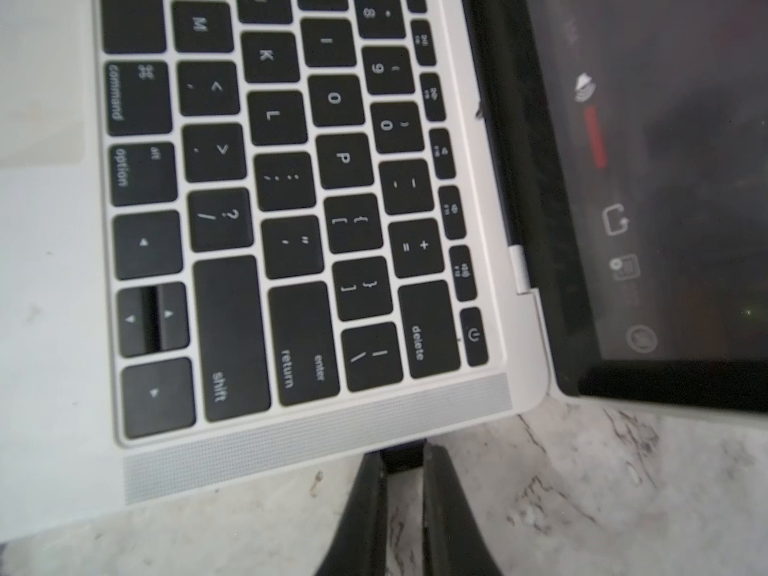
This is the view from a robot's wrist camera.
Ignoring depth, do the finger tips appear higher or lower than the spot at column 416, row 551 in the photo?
In the photo, the finger tips appear higher than the spot at column 416, row 551.
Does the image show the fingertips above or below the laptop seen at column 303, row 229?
The fingertips appear below the laptop seen at column 303, row 229 in the image.
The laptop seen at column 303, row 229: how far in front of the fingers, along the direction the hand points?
0.027m ahead.
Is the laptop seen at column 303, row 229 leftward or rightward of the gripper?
It's left for the laptop seen at column 303, row 229.
